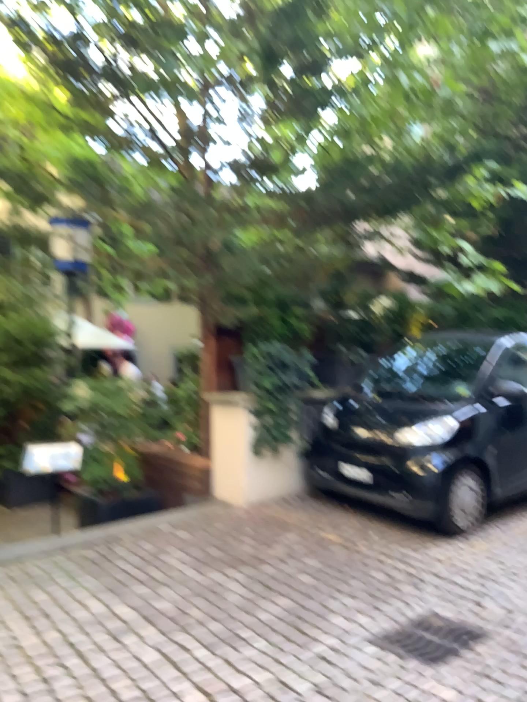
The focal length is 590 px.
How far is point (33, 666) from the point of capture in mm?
2527

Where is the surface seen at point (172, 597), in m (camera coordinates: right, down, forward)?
(-0.50, 1.43, 3.31)

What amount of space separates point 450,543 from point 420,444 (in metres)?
0.71

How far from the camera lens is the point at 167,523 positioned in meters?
4.25

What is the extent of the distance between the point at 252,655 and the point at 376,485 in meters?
2.03

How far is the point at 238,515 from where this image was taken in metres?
4.47

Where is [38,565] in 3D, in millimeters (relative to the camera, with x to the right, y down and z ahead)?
(-1424, 1410, 3762)

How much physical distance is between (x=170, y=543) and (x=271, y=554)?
2.28 feet

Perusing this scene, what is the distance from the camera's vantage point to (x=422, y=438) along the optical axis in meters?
4.37

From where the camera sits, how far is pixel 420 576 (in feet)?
11.9

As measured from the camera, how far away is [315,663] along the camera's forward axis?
264cm

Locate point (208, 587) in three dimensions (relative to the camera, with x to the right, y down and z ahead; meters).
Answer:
(-0.32, 1.43, 3.47)

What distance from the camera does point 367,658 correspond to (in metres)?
2.69

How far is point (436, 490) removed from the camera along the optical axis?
13.8 feet

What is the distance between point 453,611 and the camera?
321cm
